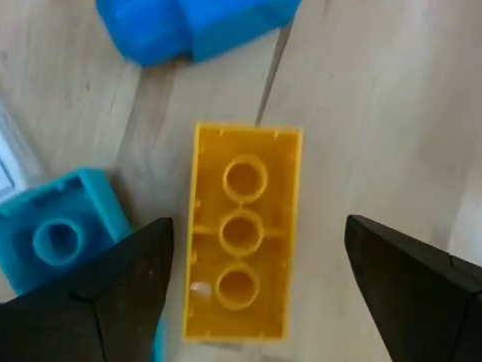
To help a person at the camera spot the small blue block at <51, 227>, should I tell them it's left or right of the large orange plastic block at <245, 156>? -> left
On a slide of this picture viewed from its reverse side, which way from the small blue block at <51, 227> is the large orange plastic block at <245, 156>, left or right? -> left
